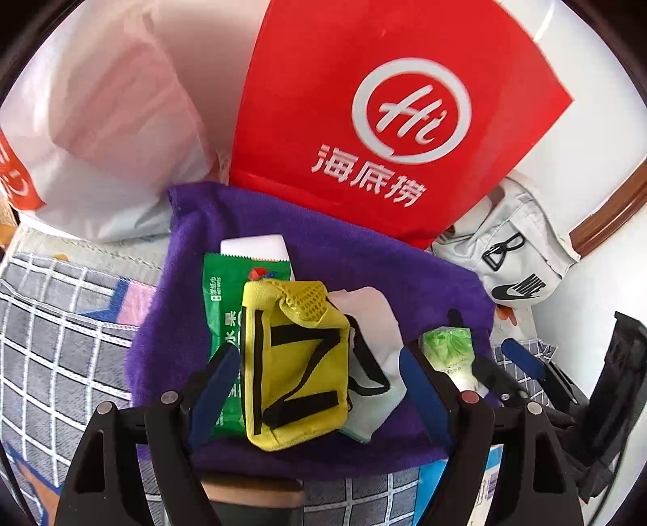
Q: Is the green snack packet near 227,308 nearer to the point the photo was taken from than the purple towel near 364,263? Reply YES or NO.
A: YES
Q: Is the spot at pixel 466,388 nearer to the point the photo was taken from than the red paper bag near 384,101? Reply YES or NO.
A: NO
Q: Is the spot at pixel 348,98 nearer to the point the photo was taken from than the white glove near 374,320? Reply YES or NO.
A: YES
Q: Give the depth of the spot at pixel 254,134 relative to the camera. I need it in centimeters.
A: 15.8 centimeters or so.
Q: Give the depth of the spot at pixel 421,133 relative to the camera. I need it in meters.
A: It's about 0.143 meters away.
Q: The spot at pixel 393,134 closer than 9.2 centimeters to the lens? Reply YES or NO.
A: NO
